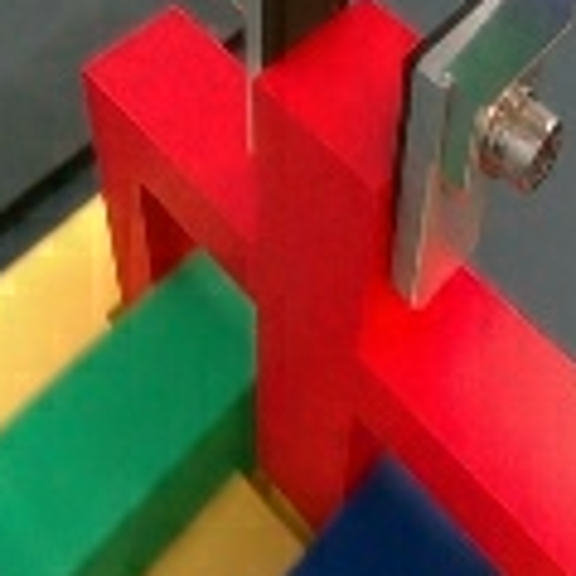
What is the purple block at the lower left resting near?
That block is green, not purple.
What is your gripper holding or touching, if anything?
The upright part of a red piece
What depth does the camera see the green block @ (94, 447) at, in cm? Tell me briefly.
Estimated at 18.8 centimeters.
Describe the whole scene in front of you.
A bright red piece with an upright middle section stands among green, blue and yellow blocks. A shiny metal jaw with a screw on it is against the red upright. The background is a plain dark grey surface.
